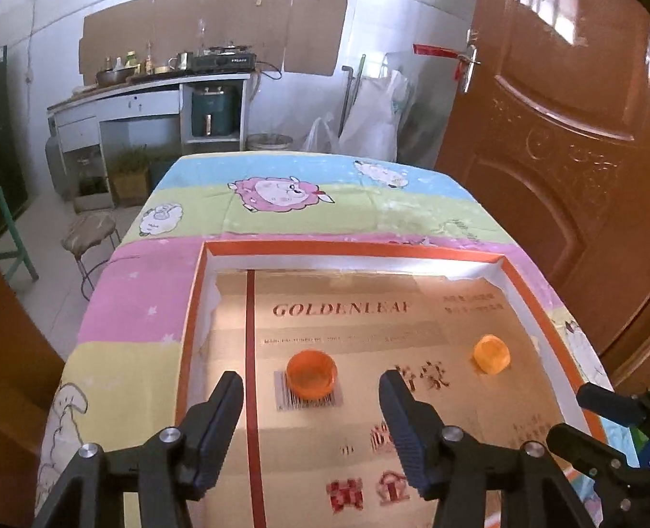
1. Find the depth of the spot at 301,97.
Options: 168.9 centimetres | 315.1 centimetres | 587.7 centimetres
168.9 centimetres
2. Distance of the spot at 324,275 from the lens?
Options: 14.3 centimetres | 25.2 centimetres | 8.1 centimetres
25.2 centimetres
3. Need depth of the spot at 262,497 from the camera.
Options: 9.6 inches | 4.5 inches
4.5 inches
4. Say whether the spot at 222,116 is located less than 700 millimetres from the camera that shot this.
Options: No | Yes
No
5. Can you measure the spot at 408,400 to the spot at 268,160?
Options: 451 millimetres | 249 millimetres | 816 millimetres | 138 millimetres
451 millimetres
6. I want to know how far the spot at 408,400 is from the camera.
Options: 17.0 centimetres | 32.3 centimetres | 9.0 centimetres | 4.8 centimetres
9.0 centimetres
